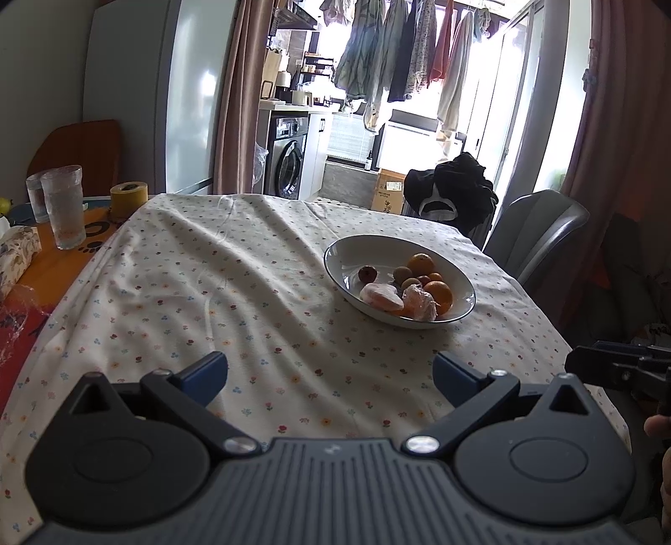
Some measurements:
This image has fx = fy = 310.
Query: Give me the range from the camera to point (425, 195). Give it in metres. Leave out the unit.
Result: 1.35
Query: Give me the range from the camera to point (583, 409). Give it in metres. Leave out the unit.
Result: 0.06
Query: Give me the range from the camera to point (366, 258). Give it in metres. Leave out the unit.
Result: 0.46
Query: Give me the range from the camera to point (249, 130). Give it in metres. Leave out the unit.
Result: 1.29
